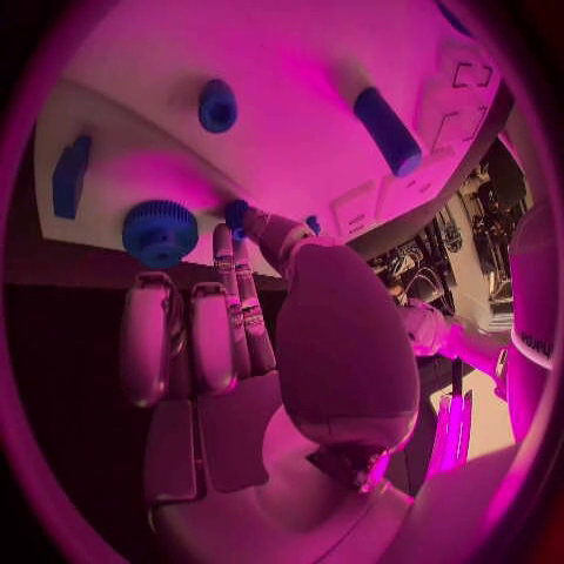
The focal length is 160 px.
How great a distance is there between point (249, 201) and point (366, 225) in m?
0.20

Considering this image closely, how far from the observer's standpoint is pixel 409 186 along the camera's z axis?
14.9 cm

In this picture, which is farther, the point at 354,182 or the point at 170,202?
the point at 354,182

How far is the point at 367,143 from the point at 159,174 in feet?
0.47

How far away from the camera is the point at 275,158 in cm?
9.0

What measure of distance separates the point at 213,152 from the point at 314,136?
61 millimetres

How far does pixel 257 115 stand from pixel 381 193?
0.17 m

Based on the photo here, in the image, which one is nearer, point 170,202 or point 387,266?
point 170,202

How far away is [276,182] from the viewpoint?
111mm

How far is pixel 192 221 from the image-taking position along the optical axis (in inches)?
4.27

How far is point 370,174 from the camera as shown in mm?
128

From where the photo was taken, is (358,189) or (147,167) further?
(358,189)

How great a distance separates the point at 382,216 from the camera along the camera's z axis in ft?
0.74

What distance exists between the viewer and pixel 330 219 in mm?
193

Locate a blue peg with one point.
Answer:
(216,105)

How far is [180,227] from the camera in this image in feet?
0.33

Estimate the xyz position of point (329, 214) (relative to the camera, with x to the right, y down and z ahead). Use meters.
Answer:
(0.063, -0.066, 0.182)

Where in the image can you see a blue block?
(71, 175)

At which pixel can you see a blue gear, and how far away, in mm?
[159, 230], 91 mm

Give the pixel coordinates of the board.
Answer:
(294, 71)

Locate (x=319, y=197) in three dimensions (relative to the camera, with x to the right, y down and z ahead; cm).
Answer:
(4.1, -6.7, 14.5)
